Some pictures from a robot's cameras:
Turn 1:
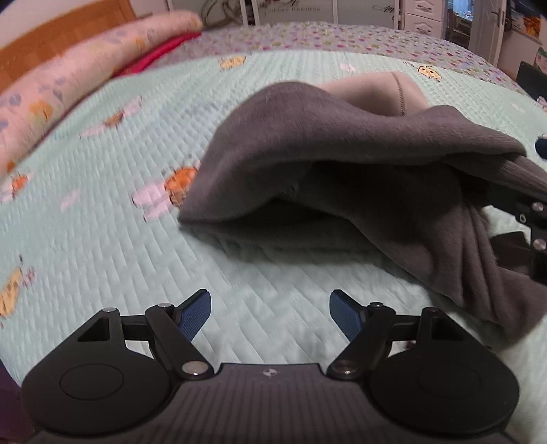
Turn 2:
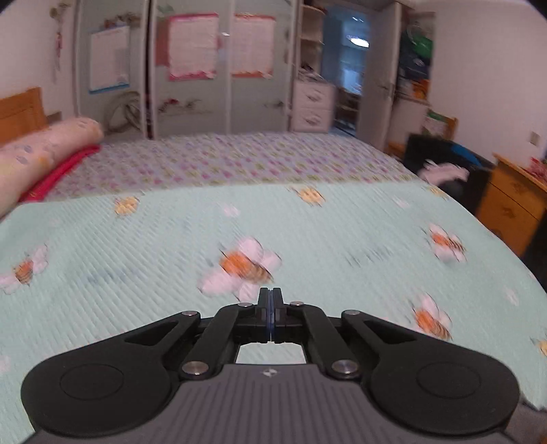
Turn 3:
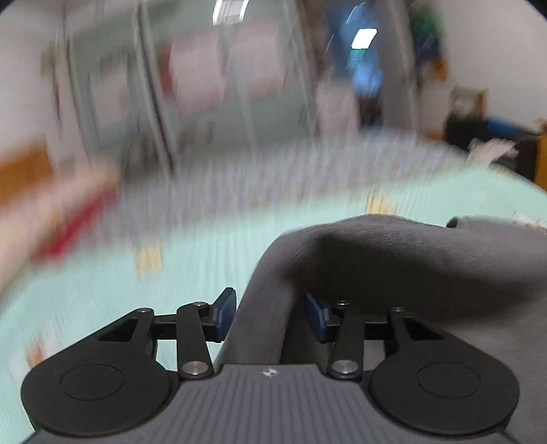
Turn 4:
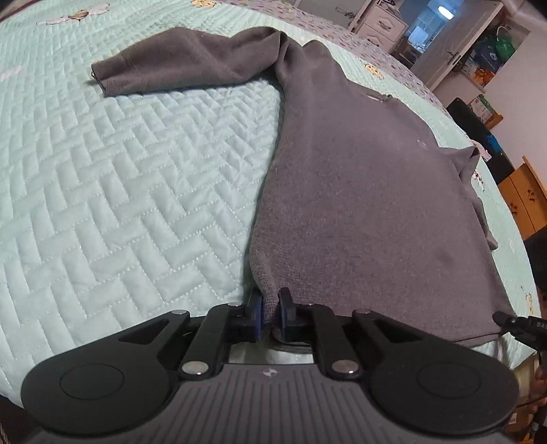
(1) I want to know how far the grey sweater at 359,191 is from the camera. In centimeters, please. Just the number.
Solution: 24.2
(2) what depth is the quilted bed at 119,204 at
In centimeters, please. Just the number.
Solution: 15.5
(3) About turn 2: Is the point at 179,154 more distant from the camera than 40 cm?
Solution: Yes.
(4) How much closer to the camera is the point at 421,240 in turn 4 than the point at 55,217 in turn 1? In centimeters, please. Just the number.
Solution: 8.6
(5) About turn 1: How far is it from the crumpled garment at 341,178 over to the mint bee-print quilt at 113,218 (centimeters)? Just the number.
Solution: 29.6
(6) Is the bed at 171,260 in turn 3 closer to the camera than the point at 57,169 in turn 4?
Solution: No.
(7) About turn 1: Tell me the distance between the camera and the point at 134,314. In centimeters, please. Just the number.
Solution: 22.0
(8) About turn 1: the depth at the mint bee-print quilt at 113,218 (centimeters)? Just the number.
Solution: 30.5
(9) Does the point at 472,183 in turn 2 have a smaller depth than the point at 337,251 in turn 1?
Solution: No.
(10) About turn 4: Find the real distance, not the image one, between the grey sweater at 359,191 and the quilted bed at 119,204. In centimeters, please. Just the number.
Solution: 21.3
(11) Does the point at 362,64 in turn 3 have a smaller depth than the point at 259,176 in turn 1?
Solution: No.
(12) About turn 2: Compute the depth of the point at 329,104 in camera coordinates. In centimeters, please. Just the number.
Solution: 215.5
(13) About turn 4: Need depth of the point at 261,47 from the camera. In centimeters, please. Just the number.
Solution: 28.2
